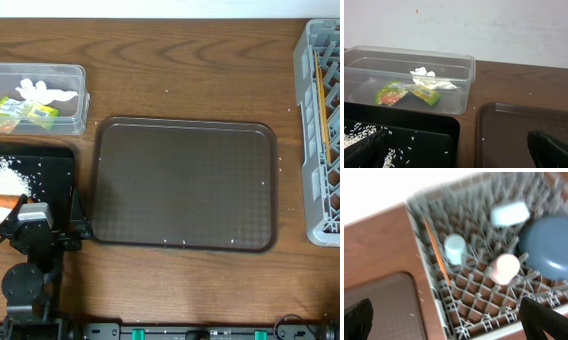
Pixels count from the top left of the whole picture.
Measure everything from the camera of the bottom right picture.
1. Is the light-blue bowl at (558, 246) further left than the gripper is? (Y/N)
N.
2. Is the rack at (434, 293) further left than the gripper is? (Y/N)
Y.
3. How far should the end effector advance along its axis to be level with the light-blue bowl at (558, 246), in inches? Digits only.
11.5
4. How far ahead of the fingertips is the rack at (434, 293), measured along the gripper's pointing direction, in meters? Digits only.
0.244
